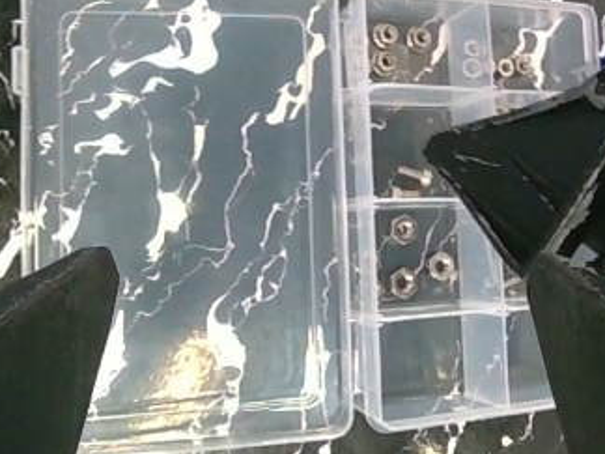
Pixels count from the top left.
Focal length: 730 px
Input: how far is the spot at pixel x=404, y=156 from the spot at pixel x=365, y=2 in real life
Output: 8.3 cm
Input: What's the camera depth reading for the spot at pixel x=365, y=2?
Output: 31.6 cm
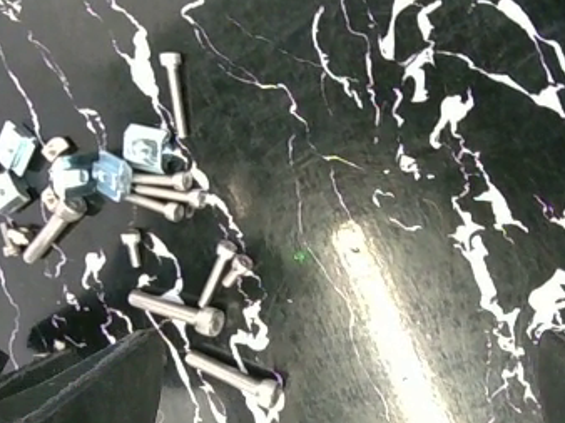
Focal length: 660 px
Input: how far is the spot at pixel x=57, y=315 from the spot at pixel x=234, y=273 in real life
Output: 11.4 cm
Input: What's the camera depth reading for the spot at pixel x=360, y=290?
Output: 27.0 cm
